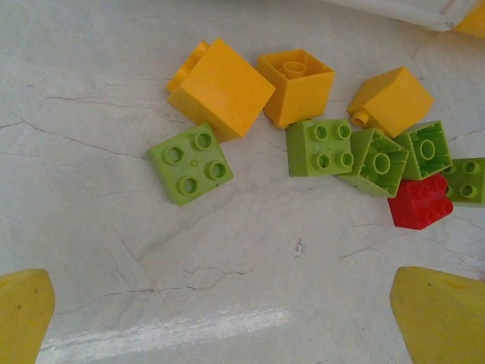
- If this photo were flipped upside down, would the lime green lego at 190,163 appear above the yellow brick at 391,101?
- Yes.
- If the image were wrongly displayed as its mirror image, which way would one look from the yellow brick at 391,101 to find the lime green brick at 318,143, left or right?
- Right.
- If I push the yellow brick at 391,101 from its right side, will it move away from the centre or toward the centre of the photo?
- Toward the centre.
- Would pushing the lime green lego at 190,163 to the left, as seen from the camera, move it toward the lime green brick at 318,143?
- No.
